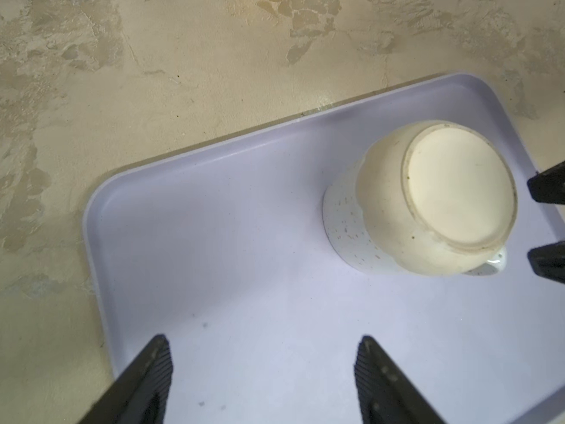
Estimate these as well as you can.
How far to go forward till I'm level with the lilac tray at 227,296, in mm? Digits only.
96
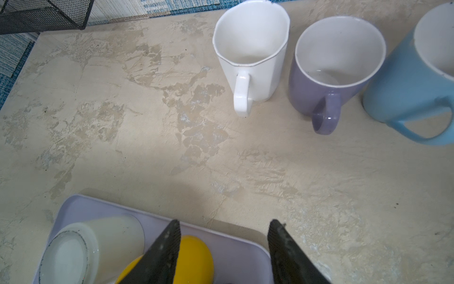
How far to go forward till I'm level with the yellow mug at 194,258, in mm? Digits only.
48
